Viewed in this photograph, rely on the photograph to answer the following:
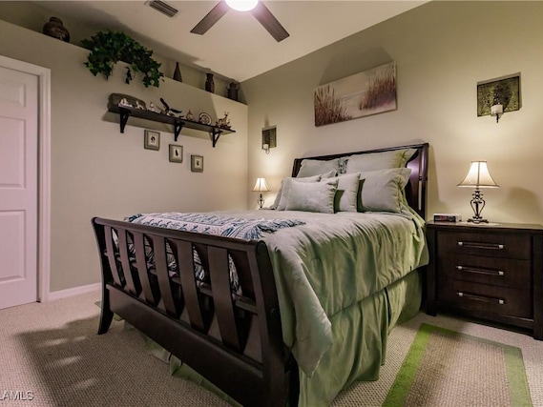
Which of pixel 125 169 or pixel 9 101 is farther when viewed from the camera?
pixel 125 169

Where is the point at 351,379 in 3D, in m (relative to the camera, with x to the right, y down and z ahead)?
(0.38, 0.85, 1.32)

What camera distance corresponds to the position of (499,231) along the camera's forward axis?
6.28 feet

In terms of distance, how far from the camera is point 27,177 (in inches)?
98.0

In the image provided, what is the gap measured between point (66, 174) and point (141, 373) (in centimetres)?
213

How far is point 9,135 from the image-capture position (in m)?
2.40

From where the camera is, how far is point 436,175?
2.63 meters

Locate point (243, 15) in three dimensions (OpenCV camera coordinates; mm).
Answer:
(-287, -1952, 2855)

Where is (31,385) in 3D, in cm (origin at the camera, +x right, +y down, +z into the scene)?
(-121, 92, 139)

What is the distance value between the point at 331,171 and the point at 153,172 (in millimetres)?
2125

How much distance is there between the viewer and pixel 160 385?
1.40 m

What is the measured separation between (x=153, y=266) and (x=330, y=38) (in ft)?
10.6

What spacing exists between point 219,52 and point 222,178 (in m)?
1.69

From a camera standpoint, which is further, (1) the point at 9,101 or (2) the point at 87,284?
(2) the point at 87,284

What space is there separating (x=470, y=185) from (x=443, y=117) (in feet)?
2.55

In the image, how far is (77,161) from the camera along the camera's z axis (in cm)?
276

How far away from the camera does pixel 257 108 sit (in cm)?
431

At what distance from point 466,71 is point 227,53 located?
2710 millimetres

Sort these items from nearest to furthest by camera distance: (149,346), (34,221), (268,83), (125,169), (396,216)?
(149,346) < (396,216) < (34,221) < (125,169) < (268,83)

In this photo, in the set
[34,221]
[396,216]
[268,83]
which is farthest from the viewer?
[268,83]

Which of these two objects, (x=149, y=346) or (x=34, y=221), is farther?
(x=34, y=221)

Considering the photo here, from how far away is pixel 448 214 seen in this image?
2283mm

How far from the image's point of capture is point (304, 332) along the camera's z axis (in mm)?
951
